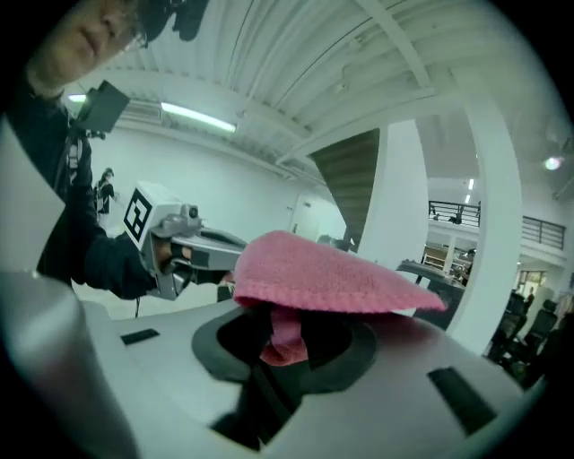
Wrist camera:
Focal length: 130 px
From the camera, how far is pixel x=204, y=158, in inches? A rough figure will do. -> 99 inches.
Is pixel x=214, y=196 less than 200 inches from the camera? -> Yes.
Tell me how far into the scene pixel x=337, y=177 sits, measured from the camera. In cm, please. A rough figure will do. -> 233 centimeters.
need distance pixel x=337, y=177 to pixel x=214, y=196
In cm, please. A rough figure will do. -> 259 centimeters.
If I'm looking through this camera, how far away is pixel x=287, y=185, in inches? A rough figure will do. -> 143 inches.
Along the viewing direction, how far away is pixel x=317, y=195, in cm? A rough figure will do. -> 415 centimeters.
